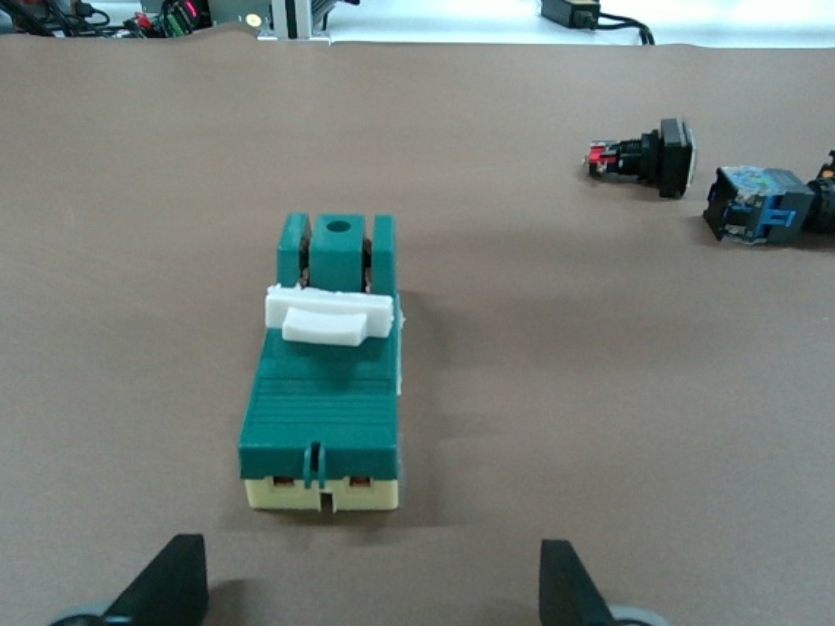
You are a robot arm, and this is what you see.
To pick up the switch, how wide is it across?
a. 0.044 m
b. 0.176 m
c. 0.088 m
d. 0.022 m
a
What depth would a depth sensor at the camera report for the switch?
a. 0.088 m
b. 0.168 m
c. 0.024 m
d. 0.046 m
b
